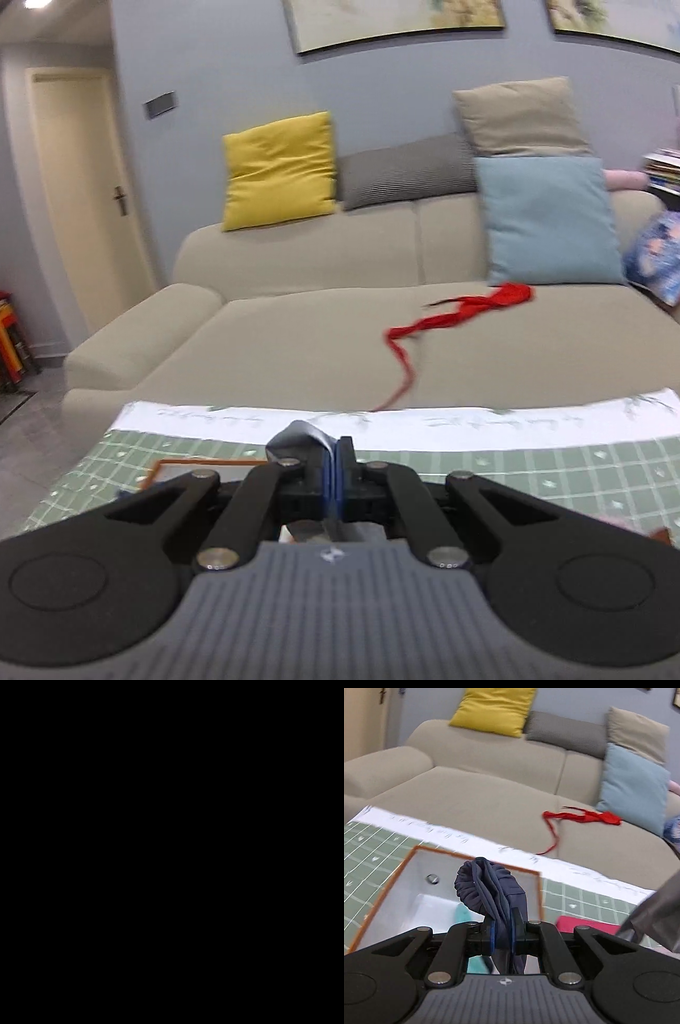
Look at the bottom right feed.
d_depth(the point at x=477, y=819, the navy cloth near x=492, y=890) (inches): 22.5
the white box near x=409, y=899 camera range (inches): 13.7
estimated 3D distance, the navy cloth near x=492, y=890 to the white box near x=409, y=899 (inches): 11.0
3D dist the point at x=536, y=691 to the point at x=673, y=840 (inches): 46.0
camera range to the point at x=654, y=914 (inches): 3.7
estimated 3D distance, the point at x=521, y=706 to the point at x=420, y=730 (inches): 24.8
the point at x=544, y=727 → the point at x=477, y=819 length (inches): 30.9
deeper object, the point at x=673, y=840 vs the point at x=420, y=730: point at x=420, y=730
